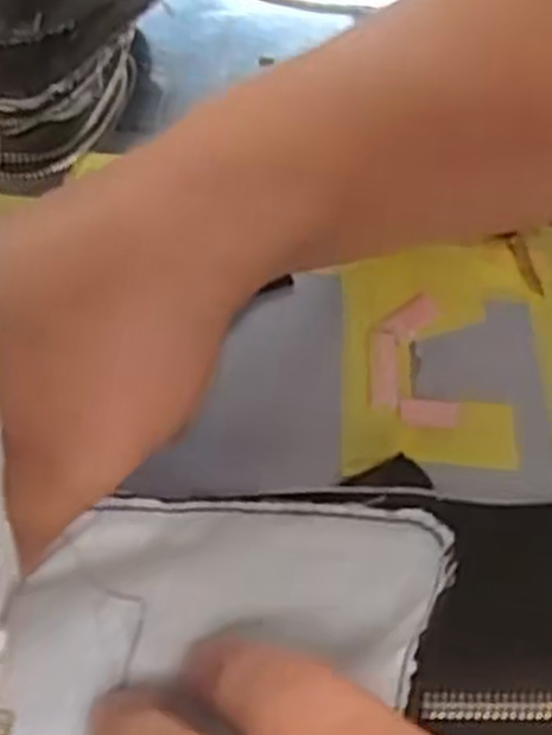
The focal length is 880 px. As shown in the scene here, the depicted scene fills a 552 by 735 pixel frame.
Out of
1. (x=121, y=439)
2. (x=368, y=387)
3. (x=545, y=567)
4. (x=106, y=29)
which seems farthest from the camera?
(x=106, y=29)

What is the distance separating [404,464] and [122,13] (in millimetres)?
212

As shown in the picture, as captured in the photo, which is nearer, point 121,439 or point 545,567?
point 121,439

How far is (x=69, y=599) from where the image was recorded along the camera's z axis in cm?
24.3

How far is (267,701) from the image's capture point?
0.187m

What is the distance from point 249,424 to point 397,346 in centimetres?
6.2

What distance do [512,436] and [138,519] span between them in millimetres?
127

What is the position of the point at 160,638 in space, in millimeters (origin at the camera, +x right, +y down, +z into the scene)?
(-30, 69, 238)

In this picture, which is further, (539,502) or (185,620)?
(539,502)

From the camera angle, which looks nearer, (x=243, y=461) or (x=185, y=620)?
(x=185, y=620)

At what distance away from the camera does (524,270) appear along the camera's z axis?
33.7 centimetres

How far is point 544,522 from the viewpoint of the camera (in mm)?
285

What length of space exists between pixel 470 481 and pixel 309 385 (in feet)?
0.202

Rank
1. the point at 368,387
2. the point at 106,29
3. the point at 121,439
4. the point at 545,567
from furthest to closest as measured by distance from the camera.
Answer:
the point at 106,29 > the point at 368,387 > the point at 545,567 > the point at 121,439

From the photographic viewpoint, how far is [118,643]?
23.6 centimetres

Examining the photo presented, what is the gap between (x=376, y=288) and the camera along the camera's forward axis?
33.1cm

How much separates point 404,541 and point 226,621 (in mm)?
53

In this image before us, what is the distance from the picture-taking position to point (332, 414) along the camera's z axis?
0.987 feet

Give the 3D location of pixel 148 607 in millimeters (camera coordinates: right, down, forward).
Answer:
(-33, 62, 242)

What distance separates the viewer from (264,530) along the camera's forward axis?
255 millimetres

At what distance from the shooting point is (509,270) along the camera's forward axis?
0.338m

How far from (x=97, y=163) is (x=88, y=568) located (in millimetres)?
171

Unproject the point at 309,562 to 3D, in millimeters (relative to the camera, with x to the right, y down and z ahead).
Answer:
(9, 53, 252)
